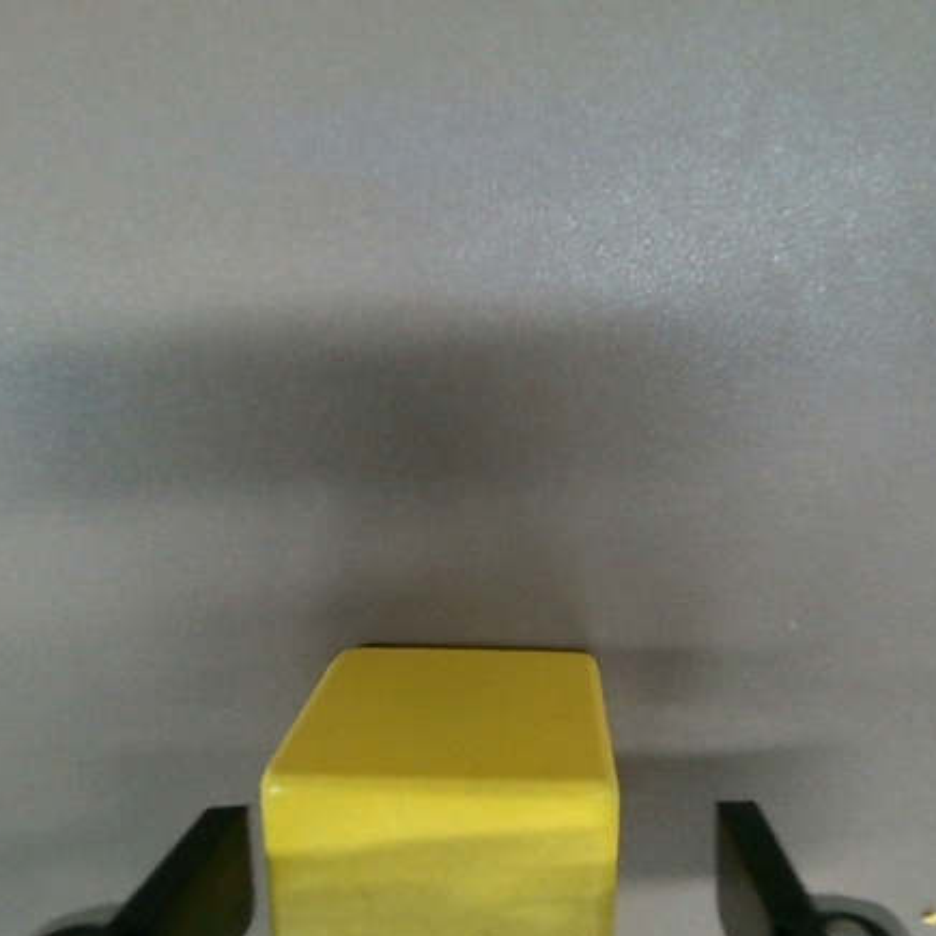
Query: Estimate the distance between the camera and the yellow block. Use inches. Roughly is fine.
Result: 4 in
